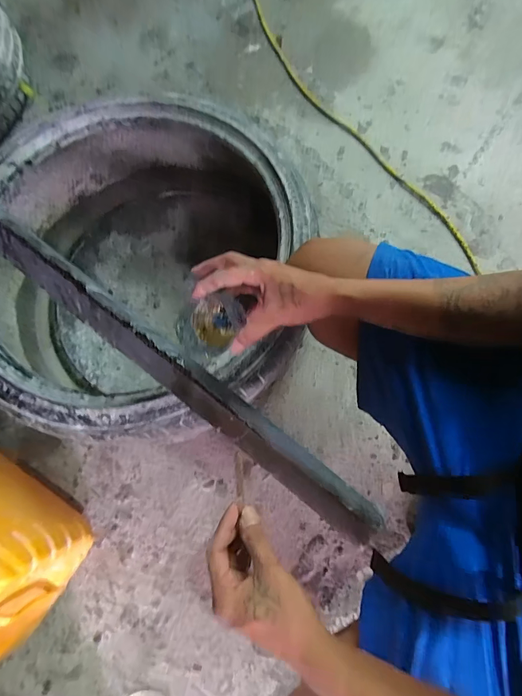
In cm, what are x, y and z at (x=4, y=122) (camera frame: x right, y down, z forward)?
(-62.9, -55.8, 95.8)

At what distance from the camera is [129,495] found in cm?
75.0

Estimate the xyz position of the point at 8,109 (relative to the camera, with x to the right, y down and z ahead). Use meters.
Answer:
(-0.615, -0.587, 0.950)

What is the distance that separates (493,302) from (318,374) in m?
0.443

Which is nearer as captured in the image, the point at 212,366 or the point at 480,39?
the point at 212,366

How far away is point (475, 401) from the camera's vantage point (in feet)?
1.321

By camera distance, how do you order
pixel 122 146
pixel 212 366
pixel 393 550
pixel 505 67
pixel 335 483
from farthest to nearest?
pixel 505 67 → pixel 122 146 → pixel 393 550 → pixel 212 366 → pixel 335 483

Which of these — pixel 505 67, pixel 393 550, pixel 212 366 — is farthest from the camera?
pixel 505 67

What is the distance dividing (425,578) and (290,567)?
36.1cm

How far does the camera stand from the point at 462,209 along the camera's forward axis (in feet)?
2.716

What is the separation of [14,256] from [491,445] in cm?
69.2

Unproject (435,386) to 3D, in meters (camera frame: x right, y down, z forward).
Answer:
(0.207, 0.046, 0.414)

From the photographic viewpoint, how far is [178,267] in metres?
0.861

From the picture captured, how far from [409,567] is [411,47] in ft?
3.939

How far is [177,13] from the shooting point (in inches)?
42.06

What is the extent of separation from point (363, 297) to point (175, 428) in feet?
1.122

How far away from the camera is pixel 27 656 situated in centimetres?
71.0

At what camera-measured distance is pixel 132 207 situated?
0.905 metres

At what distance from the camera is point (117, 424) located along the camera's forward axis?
0.539 meters

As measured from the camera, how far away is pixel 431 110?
2.897ft

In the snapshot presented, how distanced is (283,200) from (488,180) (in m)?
0.578

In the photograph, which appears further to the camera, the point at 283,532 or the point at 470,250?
the point at 470,250

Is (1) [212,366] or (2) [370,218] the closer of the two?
(1) [212,366]
